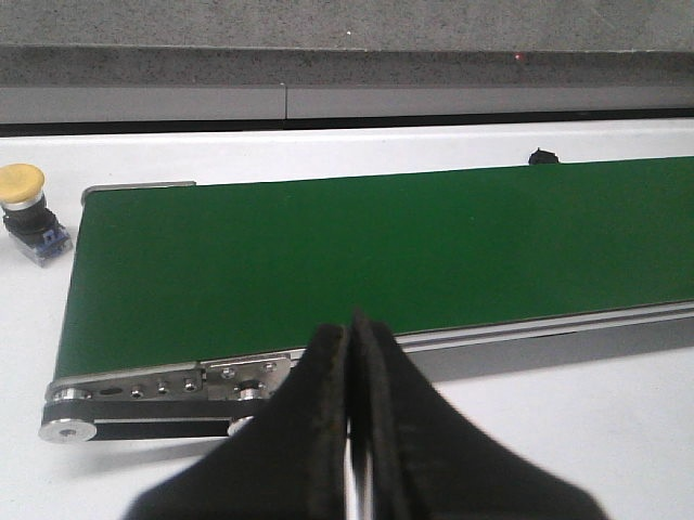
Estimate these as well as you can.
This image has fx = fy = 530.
Between pixel 411,106 and pixel 312,406, the one closer to the camera is pixel 312,406.
Between pixel 653,384 and pixel 140,73, the one closer to the camera is pixel 653,384.
Between pixel 645,246 and pixel 638,76, the one closer to the camera is pixel 645,246.
Pixel 384,193 lies at roughly 41.7 cm from the camera.
The real-world distance between pixel 140,73 and pixel 411,106 is approximately 27.8 cm.
